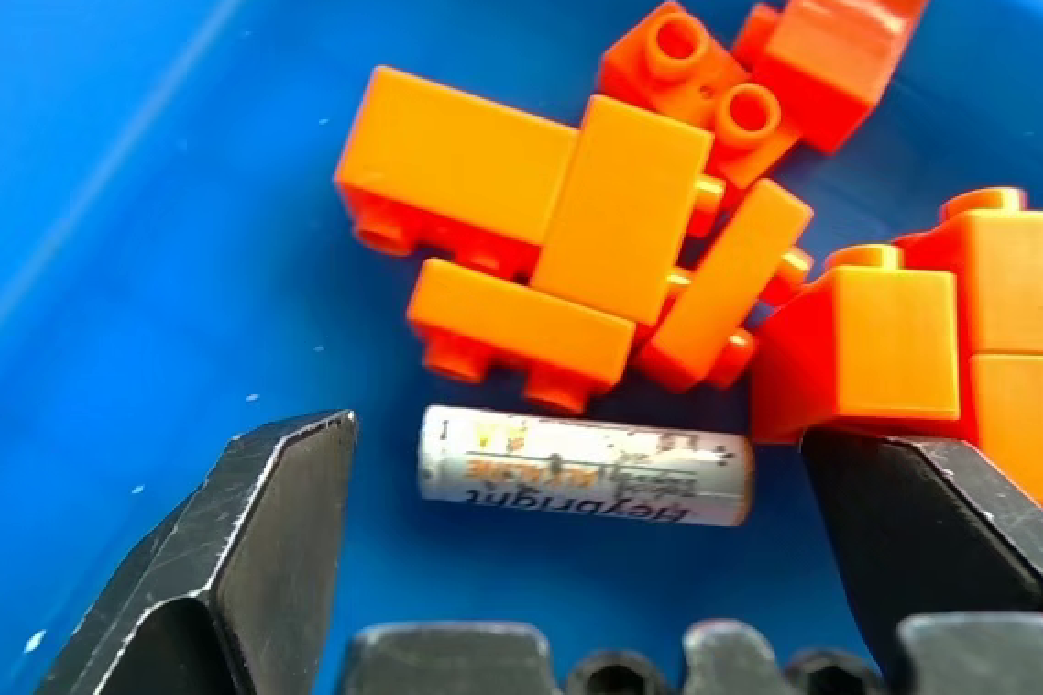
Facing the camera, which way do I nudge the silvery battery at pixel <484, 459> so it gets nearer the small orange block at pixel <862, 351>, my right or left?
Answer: Left.
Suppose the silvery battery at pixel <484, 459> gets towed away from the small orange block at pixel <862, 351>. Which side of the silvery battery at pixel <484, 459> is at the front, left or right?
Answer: Left.
